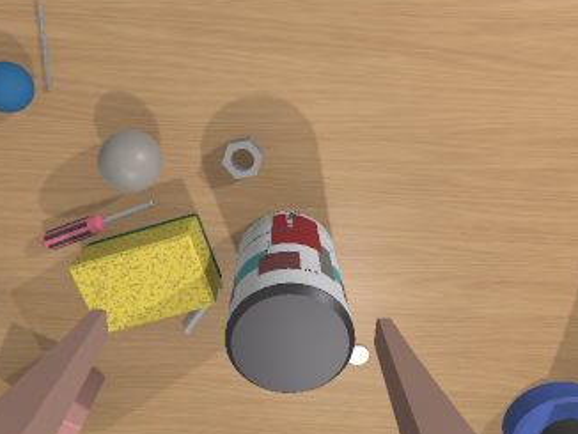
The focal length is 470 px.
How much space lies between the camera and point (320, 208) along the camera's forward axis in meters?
0.355

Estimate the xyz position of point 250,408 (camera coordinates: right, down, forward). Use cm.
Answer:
(-3.5, 16.8, 42.9)

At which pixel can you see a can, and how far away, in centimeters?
(288, 307), 25.8 centimeters

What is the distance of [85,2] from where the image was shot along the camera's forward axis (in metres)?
0.292

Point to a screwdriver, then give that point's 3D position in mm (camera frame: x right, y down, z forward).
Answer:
(84, 227), at (-152, 7, 341)

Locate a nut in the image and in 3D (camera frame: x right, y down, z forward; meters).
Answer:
[234, 165], at (-0.039, -0.037, 0.330)

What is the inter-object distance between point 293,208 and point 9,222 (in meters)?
0.218

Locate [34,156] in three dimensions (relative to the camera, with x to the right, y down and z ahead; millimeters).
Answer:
(-187, -45, 332)

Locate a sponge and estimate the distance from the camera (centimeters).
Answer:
(149,273), 32.8 centimeters

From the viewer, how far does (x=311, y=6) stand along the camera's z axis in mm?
297

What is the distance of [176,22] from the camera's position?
0.979 ft

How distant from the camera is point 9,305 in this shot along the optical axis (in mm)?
382

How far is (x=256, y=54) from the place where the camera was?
1.011 ft

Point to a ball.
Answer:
(130, 160)

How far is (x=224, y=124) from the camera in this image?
1.073 feet

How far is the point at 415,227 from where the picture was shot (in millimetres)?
363
